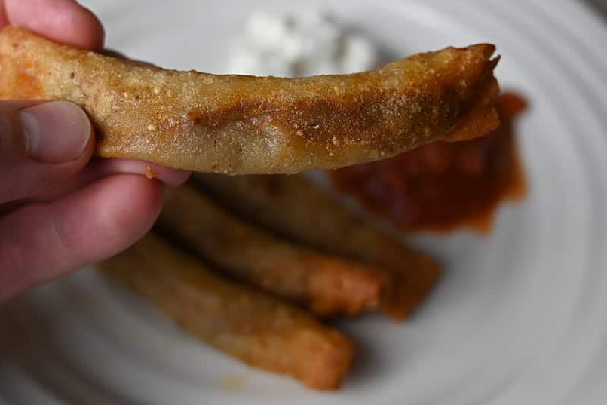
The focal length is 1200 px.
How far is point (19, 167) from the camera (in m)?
0.259
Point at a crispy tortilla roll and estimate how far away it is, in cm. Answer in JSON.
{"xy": [258, 107], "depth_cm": 26.2}
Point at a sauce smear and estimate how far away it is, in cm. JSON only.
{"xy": [444, 179], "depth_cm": 36.0}
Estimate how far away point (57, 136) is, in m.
0.262
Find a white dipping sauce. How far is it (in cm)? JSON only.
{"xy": [298, 46], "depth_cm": 37.7}
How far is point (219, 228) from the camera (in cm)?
33.1
